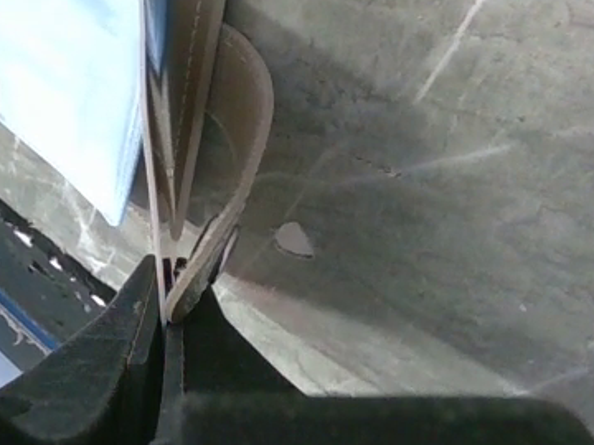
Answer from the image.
[request] How far from the camera would you say point (462, 220) is? Reply in plain English.
[reply] Measured from the camera, point (462, 220) is 4.8 inches away.
[request] What's the straight distance from point (289, 152) over to point (122, 373)? Reply in plain English.
[reply] Measured in 3D, the distance from point (289, 152) to point (122, 373) is 2.6 inches.
[request] Is the separation between point (289, 152) and the camera under 3 inches? Write 1 for yes and 0 for no.
[reply] 0
[request] Please tell me the depth of point (309, 55) as seen from the camera. Reply in plain English.
[reply] In camera coordinates, point (309, 55) has a depth of 4.7 inches.
